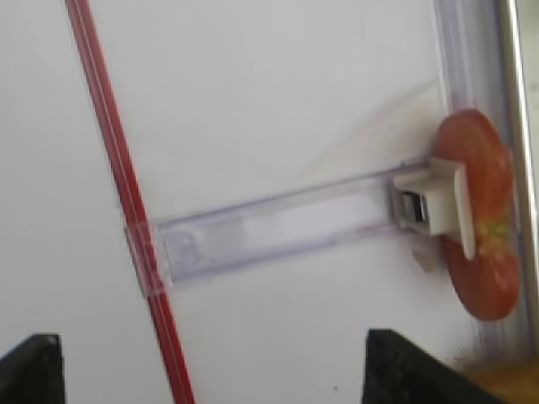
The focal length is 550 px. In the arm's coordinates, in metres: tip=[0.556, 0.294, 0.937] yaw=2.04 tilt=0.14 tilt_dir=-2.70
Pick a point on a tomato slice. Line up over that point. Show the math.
Tomato slice: pixel (485, 281)
Spot straight below the gripper: (208, 221)
Error right in the image ≈ 0.117 m
Error up in the image ≈ -0.015 m
Image right, in the arm's axes = (cos(yaw), sin(yaw)) = (cos(2.04), sin(2.04)) = (-0.452, 0.892)
Image up, in the arm's axes = (-sin(yaw), cos(yaw)) = (-0.892, -0.452)
Move = error right × image right + error up × image up = 0.117 × (-0.452, 0.892) + (-0.015) × (-0.892, -0.452) = (-0.040, 0.111) m
Target = tip + move = (0.556, 0.294) + (-0.040, 0.111) = (0.516, 0.405) m
Distance to move = √((-0.040)² + 0.111²) = 0.118 m
Lined up before the move (within 0.02 m)? 0.118 ≥ 0.02, so no
